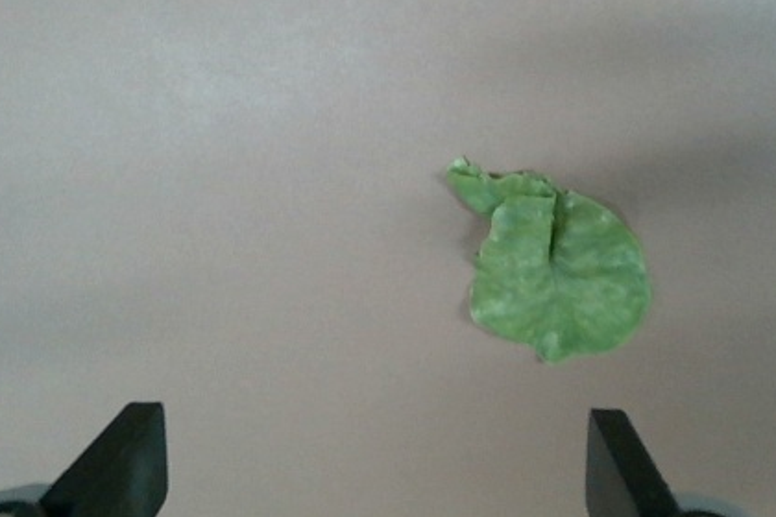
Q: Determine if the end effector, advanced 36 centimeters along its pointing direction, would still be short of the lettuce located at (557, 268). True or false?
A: False.
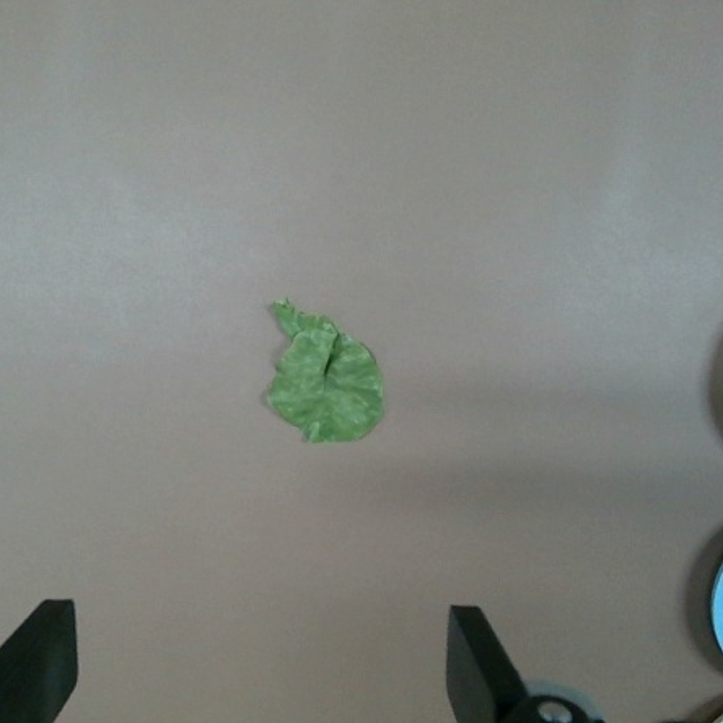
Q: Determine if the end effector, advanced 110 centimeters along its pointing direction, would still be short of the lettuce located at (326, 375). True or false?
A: False.
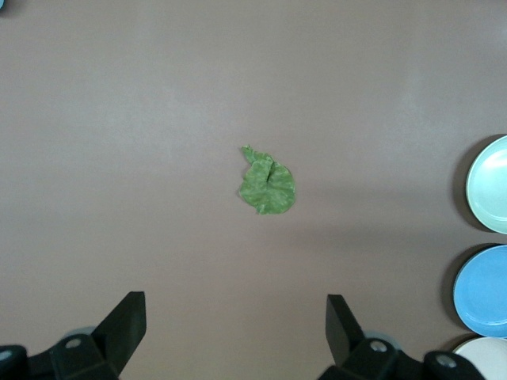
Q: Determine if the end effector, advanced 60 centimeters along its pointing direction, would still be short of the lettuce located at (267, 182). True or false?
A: False.
